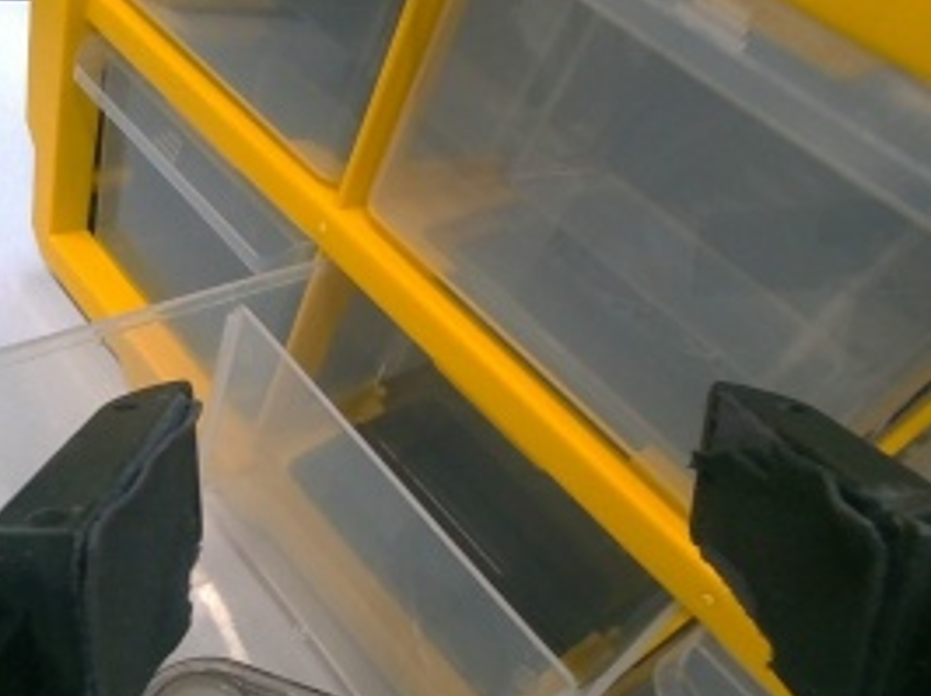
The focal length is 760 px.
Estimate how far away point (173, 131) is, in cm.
22.5
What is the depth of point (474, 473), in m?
0.19
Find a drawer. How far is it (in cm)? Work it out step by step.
Location: (701, 201)
Opposite edges: (607, 429), (830, 37)
Size in the image = sqrt((830 - 607)^2 + (429 - 37)^2) = 451 px
True size ≈ 7.9 cm
Distance from the camera = focal length * true size / size in the image = 760 * 7.9 / 451 = 13.3 cm
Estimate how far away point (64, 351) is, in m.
0.16
